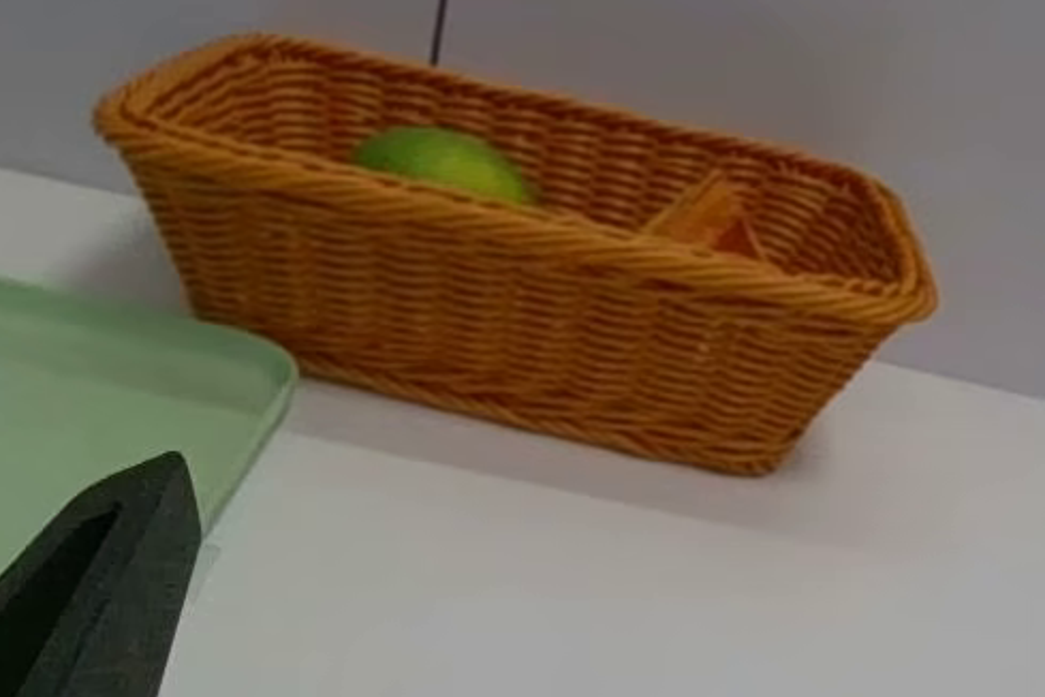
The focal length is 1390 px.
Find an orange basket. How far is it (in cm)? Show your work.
Position in the image: (518, 315)
Opposite edges: (130, 166), (881, 341)
Apparent size = sqrt((881 - 130)**2 + (341 - 166)**2) = 771 px
Actual size ~ 25.4 cm
Distance from the camera = focal length * actual size / apparent size = 1390 * 25.4 / 771 = 45.8 cm
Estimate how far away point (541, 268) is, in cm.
46.1
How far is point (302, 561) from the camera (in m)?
0.405
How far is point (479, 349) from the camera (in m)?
0.494
